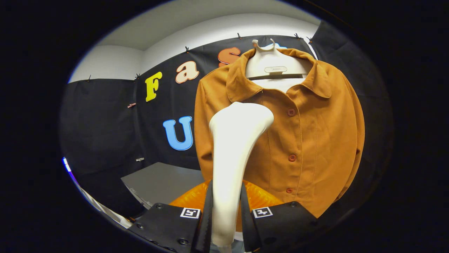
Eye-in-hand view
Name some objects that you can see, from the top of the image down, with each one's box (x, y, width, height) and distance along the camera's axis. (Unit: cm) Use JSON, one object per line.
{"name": "black curtain", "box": [135, 34, 178, 136], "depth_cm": 88.6}
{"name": "white clothes hanger", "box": [245, 38, 68, 55], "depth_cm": 19.7}
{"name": "yellow letter F", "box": [145, 71, 17, 31], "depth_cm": 91.7}
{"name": "blue letter U", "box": [163, 116, 30, 35], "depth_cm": 93.6}

